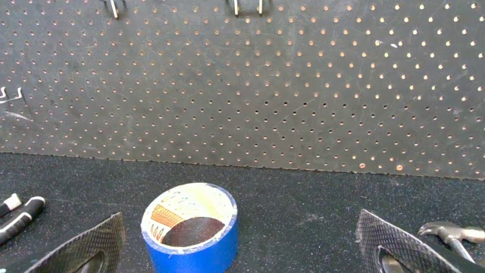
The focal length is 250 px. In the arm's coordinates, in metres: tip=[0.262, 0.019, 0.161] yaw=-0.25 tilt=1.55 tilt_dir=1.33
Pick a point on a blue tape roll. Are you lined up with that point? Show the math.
Blue tape roll: pixel (192, 227)
Going straight down, the gripper lands: below the image
Gap right in the image ~ -0.061 m
Gap up in the image ~ 0.124 m
Image right, in the arm's axes = (cos(yaw), sin(yaw)) = (cos(-0.25), sin(-0.25)) = (0.969, -0.247)
Image up, in the arm's axes = (-sin(yaw), cos(yaw)) = (0.247, 0.969)
Move = gap right * image right + gap up * image up = -0.061 * (0.969, -0.247) + 0.124 * (0.247, 0.969) = (-0.028, 0.135) m
Goal = tip + move = (0.262, 0.019) + (-0.028, 0.135) = (0.234, 0.154) m
Length of the move = sqrt((-0.028)**2 + 0.135**2) = 0.138 m
Lined up (within 0.02 m)? 0.138 >= 0.02, so no
